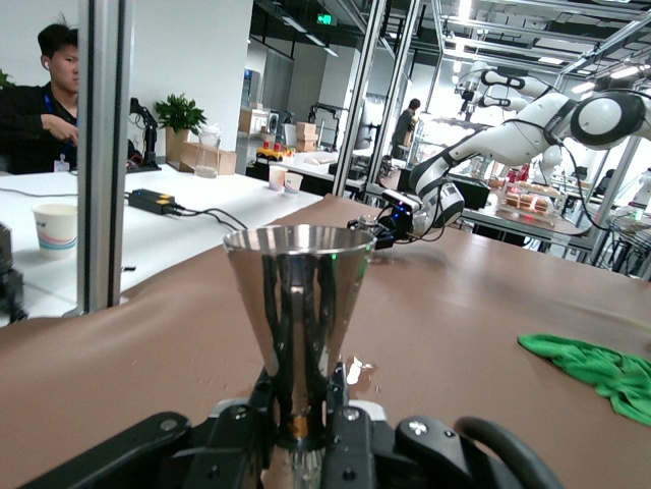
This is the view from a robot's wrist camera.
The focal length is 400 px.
How far is the silver metal cup at (300, 307) from me, looking through this camera?
A. 3.9cm
B. 6.5cm
C. 2.4cm
D. 10.7cm
-> D
Please estimate how far the spot at pixel (629, 472) lies from the spot at pixel (462, 252).
A. 53.8cm
B. 194.4cm
C. 126.7cm
D. 82.5cm
-> D
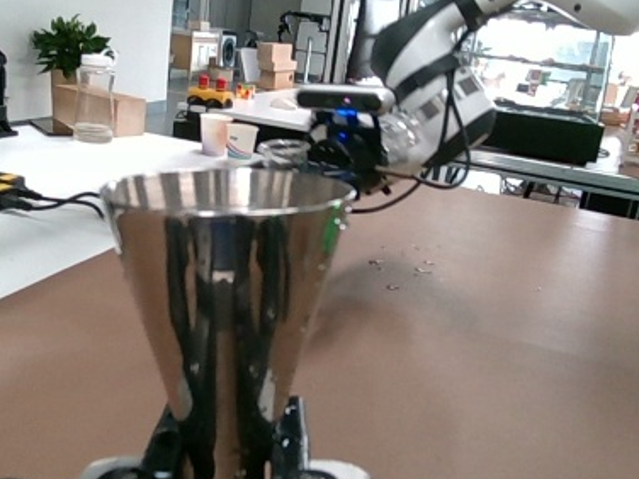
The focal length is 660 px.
How far is the spot at pixel (335, 16) from me, looking through this camera?
A. 74.7cm
B. 151.5cm
C. 36.9cm
D. 18.2cm
-> B
Please estimate how far the silver cup at (223, 286) lies from the spot at pixel (410, 153).
A. 124.2cm
B. 85.5cm
C. 40.5cm
D. 58.8cm
-> D
